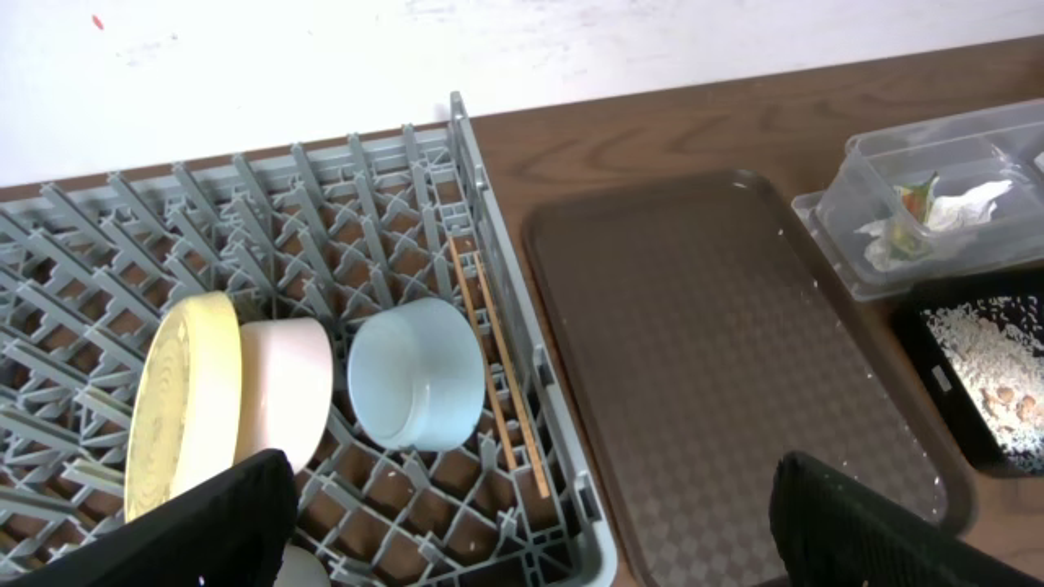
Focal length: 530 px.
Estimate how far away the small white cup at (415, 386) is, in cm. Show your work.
Actual size ≈ 10.1 cm
Edge pixels: (415, 302), (415, 445)
Size in pixels = 445 − 302 = 143 px
Depth = focal length × actual size / size in pixels = 530 × 10.1 / 143 = 37.4 cm
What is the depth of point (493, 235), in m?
0.459
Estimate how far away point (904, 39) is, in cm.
73.8
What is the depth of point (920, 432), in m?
0.467
